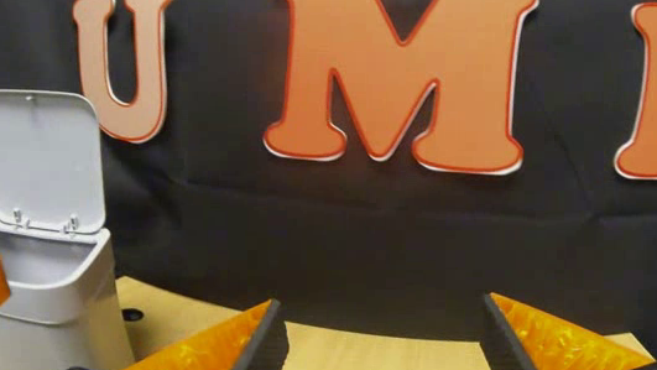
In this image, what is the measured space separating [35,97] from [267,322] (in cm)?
43.2

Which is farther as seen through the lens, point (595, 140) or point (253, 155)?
point (253, 155)

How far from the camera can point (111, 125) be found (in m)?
0.619

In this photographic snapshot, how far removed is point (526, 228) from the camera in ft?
1.648

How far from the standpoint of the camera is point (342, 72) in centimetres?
48.1

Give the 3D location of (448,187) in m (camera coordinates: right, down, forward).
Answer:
(0.157, 0.006, 0.506)

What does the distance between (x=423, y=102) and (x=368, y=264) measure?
28.6cm

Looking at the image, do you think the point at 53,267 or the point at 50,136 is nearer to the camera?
the point at 50,136

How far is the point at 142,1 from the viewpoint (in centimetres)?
50.5

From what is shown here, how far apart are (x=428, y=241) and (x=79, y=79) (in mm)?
695

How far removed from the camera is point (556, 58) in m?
0.411

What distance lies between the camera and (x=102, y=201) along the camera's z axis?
0.436m

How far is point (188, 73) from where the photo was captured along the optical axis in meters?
0.546

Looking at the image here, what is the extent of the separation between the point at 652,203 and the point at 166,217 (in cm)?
78.7

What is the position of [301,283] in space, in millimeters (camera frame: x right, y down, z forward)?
(-47, 188, 643)

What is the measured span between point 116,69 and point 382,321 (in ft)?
2.167

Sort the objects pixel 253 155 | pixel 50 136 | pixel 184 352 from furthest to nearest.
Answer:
pixel 253 155
pixel 50 136
pixel 184 352

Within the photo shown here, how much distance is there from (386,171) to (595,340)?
43.0cm

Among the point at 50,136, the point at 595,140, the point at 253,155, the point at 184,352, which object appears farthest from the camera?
the point at 253,155

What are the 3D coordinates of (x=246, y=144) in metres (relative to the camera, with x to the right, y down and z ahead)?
(-0.118, -0.064, 0.558)

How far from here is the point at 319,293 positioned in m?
0.643

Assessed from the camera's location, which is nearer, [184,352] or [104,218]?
[184,352]

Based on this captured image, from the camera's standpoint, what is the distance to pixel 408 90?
467 mm
